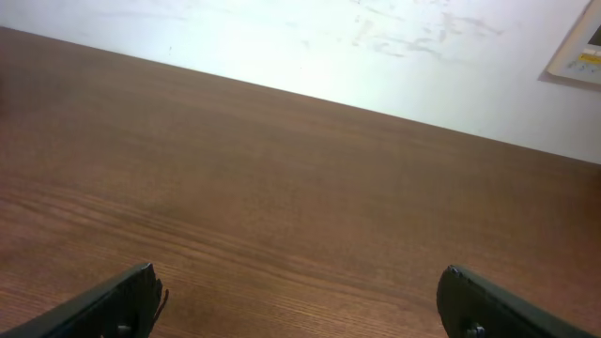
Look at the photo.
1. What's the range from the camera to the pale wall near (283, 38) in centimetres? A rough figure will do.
56 centimetres
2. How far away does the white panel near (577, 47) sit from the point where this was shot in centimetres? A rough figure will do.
48 centimetres
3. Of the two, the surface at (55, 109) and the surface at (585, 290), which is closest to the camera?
the surface at (585, 290)
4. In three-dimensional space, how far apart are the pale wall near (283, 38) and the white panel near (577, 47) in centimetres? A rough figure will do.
48 centimetres
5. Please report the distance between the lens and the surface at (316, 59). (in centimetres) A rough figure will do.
57 centimetres
